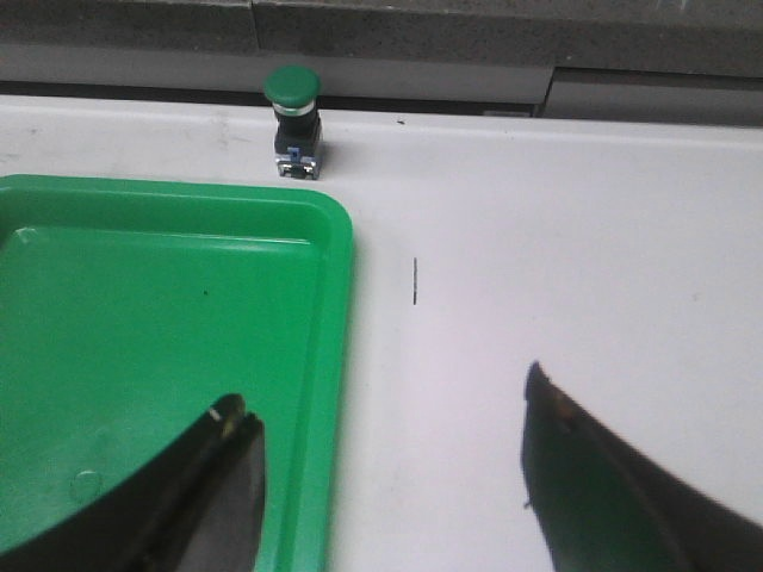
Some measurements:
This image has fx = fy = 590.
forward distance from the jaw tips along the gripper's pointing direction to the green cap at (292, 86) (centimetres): 31
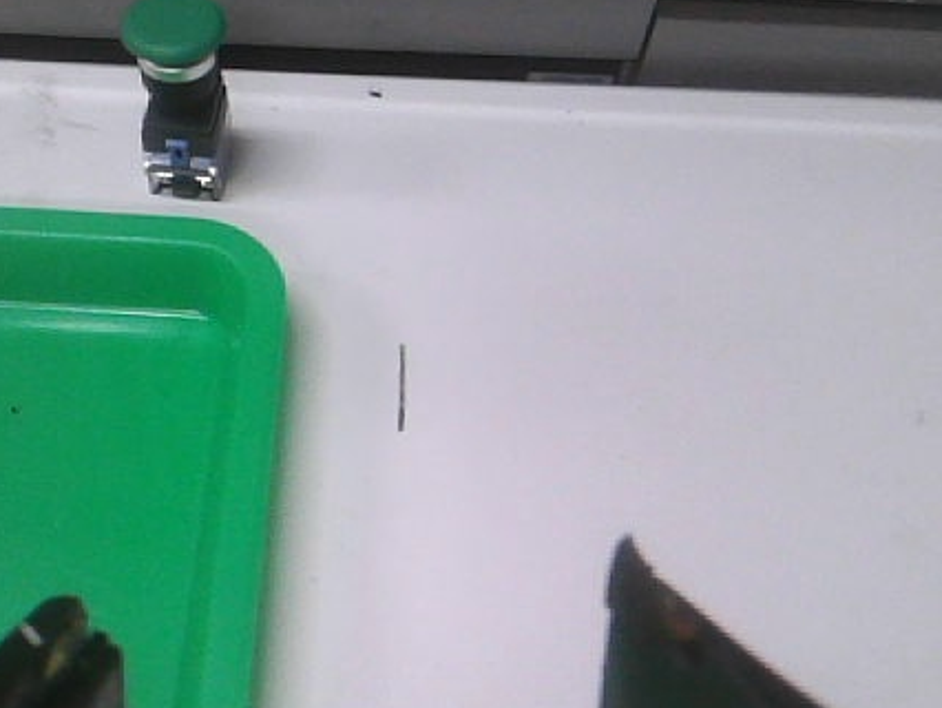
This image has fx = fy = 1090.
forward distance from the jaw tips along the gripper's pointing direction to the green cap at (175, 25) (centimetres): 31
